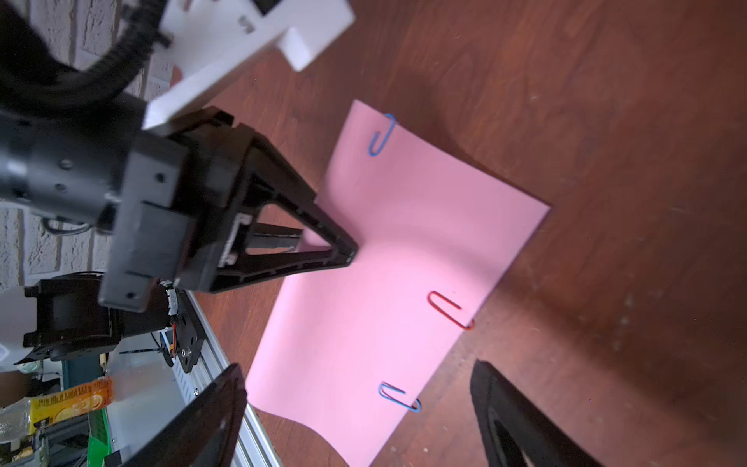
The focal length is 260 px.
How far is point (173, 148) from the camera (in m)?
0.10
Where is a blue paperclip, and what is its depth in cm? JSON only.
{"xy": [397, 397], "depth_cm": 16.8}
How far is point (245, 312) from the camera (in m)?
0.28
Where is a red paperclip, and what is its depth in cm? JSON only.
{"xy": [448, 310], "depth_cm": 15.0}
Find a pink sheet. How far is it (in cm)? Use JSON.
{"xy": [403, 242], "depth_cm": 16.4}
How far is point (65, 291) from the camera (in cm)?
30.0
